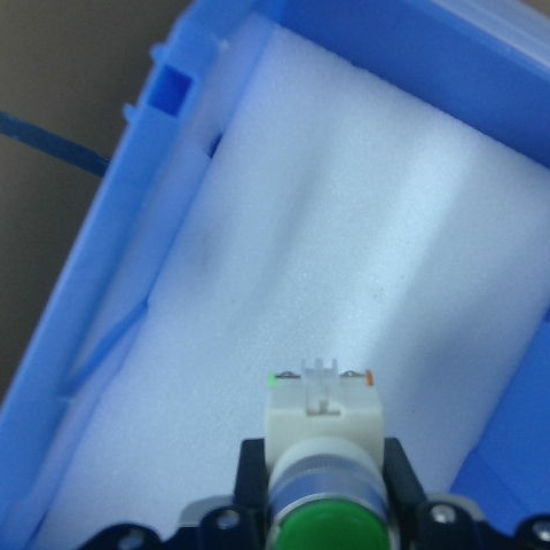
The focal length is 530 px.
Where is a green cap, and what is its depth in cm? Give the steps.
Pixel: (329, 524)
Edge pixels: (281, 524), (384, 524)
Span in pixels = 384 - 281 = 103 px
Actual span ~ 2.2 cm
Distance from the camera = focal length * actual span / span in pixels = 530 * 2.2 / 103 = 11.3 cm
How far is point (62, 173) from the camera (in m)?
0.261
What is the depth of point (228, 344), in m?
0.268
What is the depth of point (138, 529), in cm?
10.9
